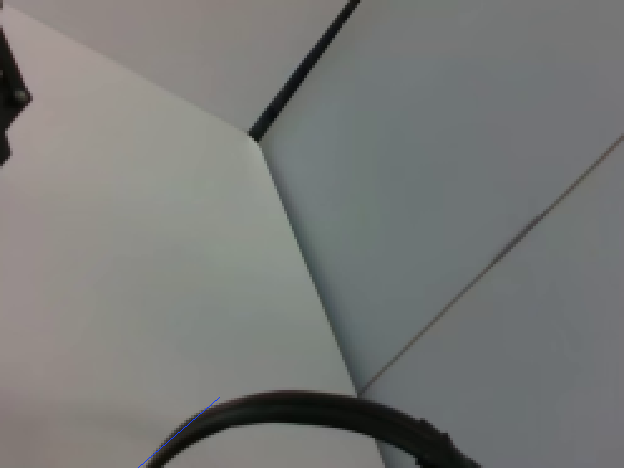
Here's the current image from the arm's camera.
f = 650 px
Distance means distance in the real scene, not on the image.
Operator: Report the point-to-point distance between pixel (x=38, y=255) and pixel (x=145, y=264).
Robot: approx. 8.2 cm
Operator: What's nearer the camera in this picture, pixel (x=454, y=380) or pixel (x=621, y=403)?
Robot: pixel (x=621, y=403)
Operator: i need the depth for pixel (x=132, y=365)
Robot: approx. 40.2 cm
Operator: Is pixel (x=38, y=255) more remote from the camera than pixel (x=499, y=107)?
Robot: no
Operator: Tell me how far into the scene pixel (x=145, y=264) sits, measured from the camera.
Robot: approx. 48.4 cm
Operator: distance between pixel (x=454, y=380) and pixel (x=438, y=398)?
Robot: approx. 1.9 cm
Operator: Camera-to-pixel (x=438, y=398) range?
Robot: approx. 49.0 cm
